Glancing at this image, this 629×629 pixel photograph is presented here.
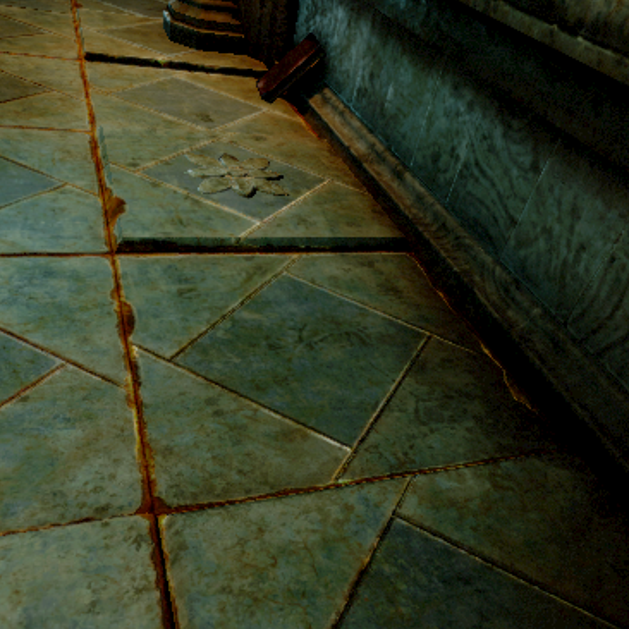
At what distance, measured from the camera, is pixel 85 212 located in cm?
180

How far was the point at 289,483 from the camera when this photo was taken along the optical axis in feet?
3.55

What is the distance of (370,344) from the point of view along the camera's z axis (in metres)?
1.52

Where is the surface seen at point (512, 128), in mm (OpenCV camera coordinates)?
(578, -523, 1740)

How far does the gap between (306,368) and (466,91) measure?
1.13m

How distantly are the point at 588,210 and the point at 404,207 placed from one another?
777 millimetres

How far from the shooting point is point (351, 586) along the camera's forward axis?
889 millimetres

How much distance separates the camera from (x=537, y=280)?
1.63m

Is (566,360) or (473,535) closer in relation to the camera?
(473,535)

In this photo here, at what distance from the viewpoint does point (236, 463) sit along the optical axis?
43.3 inches

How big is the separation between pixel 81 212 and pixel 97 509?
44.4 inches

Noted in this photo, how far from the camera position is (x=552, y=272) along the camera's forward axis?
1582 millimetres

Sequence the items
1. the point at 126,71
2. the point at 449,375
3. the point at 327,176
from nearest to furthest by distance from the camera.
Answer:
the point at 449,375
the point at 327,176
the point at 126,71

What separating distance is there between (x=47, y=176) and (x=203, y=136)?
0.67 metres

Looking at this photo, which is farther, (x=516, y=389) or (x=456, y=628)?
(x=516, y=389)

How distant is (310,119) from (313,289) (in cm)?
155

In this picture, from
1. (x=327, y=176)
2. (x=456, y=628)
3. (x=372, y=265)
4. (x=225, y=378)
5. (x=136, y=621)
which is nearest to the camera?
(x=136, y=621)

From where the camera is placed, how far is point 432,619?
867mm

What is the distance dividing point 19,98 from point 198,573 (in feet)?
7.52

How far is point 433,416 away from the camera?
4.37 ft

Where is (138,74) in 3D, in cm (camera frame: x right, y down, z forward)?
(-88, -116, 298)

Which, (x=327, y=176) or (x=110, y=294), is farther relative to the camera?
(x=327, y=176)

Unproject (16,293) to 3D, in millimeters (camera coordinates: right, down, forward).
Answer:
(-761, -44, 1416)
